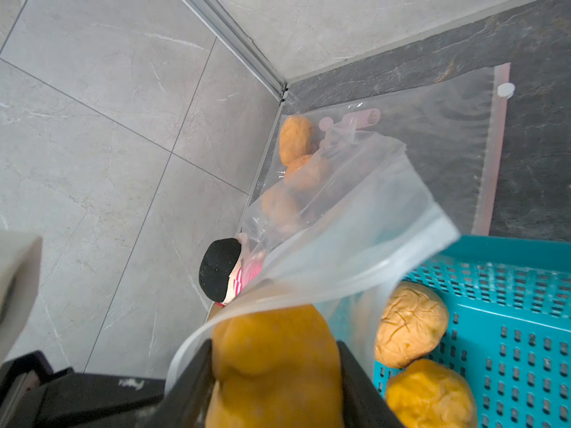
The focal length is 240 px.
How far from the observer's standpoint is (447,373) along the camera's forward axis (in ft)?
0.695

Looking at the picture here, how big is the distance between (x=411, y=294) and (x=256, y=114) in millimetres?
526

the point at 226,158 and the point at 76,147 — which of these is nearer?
the point at 76,147

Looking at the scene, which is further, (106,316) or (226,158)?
(226,158)

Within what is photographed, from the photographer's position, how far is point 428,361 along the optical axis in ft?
0.750

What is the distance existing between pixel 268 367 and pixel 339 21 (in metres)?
0.532

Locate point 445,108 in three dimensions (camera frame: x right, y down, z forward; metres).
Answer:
(0.214, -0.132, 0.327)

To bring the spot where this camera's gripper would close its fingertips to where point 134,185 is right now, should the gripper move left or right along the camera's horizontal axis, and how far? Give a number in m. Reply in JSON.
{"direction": "left", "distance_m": 0.289}

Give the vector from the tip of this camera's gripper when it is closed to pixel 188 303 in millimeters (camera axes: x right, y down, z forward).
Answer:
(-230, 147, 468)

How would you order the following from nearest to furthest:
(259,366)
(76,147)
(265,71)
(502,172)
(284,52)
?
1. (259,366)
2. (502,172)
3. (76,147)
4. (284,52)
5. (265,71)

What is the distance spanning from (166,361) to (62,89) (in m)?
0.540

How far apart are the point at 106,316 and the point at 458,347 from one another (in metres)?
0.564

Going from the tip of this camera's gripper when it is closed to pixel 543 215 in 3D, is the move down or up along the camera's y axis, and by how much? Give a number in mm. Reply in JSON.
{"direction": "up", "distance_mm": 49}

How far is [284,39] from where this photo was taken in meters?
0.515

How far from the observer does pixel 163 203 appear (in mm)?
494

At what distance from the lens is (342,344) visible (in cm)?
8.5

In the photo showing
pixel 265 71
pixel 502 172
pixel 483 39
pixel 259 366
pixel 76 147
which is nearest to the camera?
pixel 259 366

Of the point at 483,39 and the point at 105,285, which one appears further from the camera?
the point at 105,285

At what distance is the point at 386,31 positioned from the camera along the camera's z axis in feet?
1.396

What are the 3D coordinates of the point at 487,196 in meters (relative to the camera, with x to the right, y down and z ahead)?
(0.217, -0.018, 0.265)

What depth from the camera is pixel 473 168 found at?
0.934 ft

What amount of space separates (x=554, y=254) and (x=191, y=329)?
63.1 centimetres

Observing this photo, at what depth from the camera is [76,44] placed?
372 mm

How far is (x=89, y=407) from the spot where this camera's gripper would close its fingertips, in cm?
9.2

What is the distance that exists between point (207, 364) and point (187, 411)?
0.016 meters

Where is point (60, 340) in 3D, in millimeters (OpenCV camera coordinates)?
(-397, 209, 410)

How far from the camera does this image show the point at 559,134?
25.0cm
